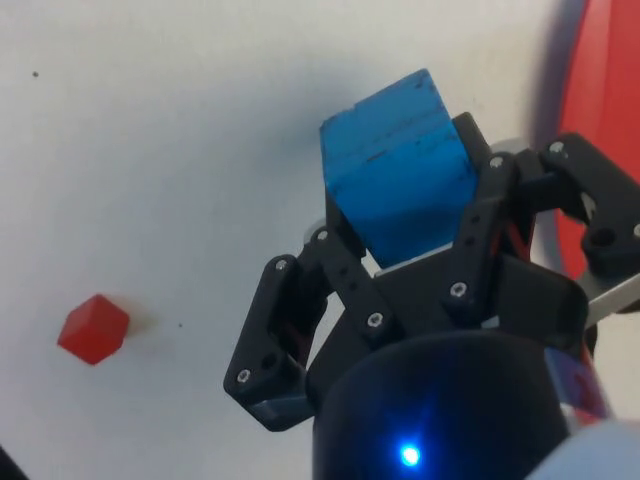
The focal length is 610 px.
Which is further off, the spot at (202, 72) or the spot at (40, 272)?
A. the spot at (40, 272) B. the spot at (202, 72)
Answer:
A. the spot at (40, 272)
how far away is the spot at (574, 263) from the camera in this shot
A. 70.1 centimetres B. 37.5 centimetres C. 130.7 centimetres
Answer:
B. 37.5 centimetres
Compute the depth difference, the spot at (253, 257) minus the spot at (246, 18).
A. 8.8 centimetres B. 14.7 centimetres
Answer:
A. 8.8 centimetres
